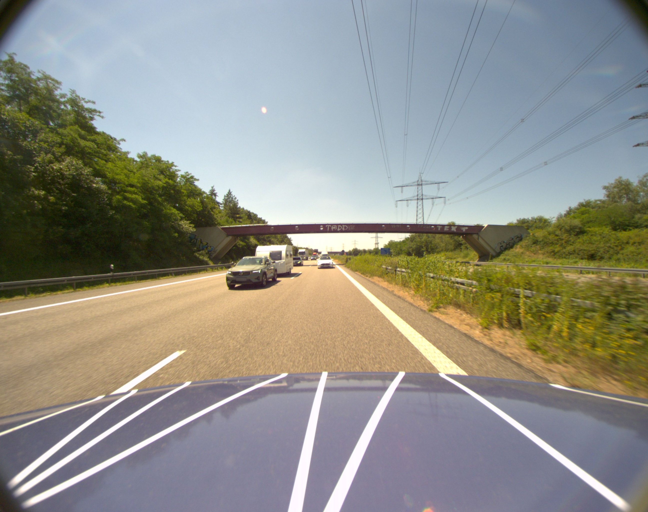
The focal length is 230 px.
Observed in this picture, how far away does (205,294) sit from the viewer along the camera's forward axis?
10466 mm

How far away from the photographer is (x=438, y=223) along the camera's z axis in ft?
121

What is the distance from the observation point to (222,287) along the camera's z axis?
1306 centimetres

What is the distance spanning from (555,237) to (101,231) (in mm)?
52533

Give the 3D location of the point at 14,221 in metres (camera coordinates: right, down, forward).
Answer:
(-17.91, -2.12, 13.12)

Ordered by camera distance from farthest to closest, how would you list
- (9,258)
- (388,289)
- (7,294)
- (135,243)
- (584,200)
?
(584,200) → (135,243) → (9,258) → (7,294) → (388,289)

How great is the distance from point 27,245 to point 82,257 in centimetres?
341

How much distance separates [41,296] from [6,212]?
206 inches

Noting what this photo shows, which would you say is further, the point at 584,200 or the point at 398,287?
the point at 584,200

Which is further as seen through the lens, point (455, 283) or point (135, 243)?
point (135, 243)

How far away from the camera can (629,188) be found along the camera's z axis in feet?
152

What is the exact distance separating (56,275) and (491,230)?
49.2 m

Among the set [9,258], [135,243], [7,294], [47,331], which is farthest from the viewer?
[135,243]

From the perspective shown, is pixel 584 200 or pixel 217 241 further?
pixel 584 200

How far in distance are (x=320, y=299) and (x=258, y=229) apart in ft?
101

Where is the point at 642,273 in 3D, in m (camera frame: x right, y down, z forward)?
(22.31, 1.05, 15.98)

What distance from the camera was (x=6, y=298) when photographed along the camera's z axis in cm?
1109

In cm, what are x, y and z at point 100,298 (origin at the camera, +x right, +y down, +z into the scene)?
(-1031, 181, 1044)

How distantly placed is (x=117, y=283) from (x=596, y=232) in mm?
55198

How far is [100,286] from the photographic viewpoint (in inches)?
582

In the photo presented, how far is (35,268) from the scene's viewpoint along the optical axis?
46.6 ft

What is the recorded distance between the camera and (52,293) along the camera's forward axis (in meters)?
13.1

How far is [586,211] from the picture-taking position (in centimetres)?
4532
